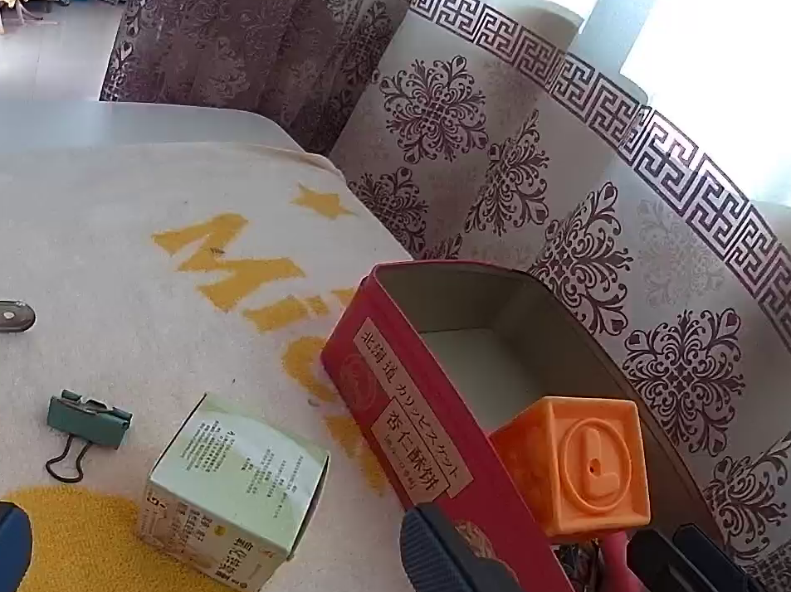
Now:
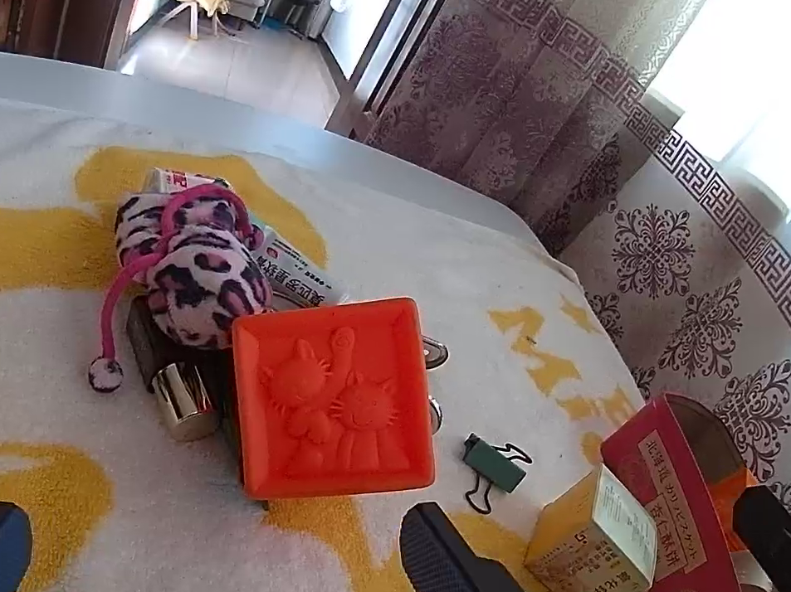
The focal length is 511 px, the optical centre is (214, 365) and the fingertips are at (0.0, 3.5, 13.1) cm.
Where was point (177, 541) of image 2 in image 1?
out of view
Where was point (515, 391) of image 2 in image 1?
[167, 320]
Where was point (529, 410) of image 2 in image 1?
[185, 336]
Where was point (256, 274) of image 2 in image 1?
out of view
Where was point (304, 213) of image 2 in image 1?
out of view
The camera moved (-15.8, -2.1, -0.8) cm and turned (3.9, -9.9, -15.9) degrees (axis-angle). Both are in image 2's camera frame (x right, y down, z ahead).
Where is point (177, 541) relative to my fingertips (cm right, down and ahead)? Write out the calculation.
Match in image 1: out of view, so can't triangulate
Estimated depth ≈ 15.7 cm
Right of the camera ≈ -1.2 cm
Down from the camera ≈ 5.6 cm
From the fingertips = (right, down, depth) - fingertips = (-1.2, 5.6, 15.7) - (0.0, 3.5, 13.1) = (-1.2, 2.1, 2.6) cm
Would closing now pinch that exact spot? no
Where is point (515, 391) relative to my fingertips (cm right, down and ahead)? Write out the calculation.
Match in image 1: (167, 320)
Lens distortion: too large to triangulate
Estimated depth ≈ 27.4 cm
Right of the camera ≈ 18.5 cm
Down from the camera ≈ 1.6 cm
From the fingertips = (right, down, depth) - fingertips = (18.5, 1.6, 27.4) - (0.0, 3.5, 13.1) = (18.5, -1.9, 14.3) cm
Would closing now pinch that exact spot? no
